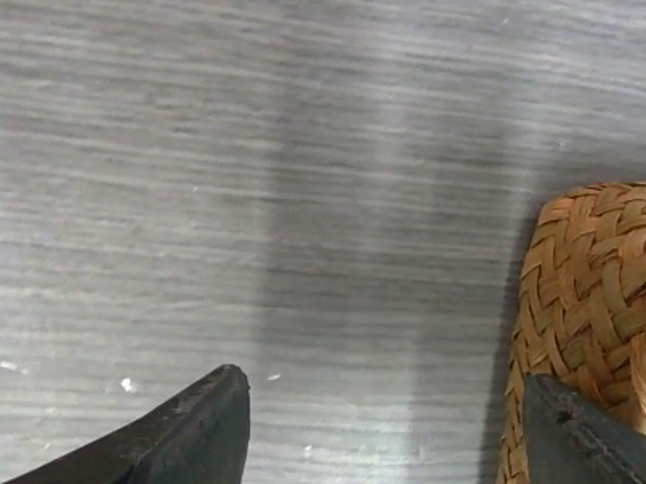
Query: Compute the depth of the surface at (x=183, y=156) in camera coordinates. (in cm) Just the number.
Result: 16.8
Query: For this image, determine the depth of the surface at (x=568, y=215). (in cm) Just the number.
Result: 15.9
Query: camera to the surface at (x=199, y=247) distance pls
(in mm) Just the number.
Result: 172
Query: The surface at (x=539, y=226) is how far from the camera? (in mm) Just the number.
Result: 169
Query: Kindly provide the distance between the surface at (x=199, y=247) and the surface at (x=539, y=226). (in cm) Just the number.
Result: 8.3
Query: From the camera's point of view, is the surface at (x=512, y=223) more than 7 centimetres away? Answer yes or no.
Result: yes
